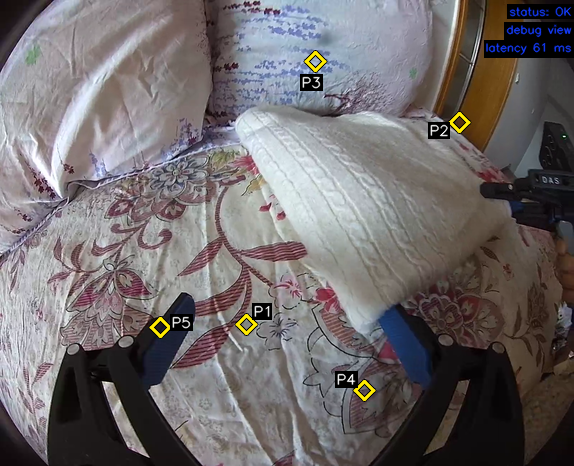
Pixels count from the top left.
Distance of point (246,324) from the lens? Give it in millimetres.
120 mm

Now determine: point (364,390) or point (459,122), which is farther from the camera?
point (459,122)

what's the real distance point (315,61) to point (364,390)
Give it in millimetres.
323 mm

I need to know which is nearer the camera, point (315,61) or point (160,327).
point (160,327)

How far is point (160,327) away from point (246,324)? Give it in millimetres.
56 mm

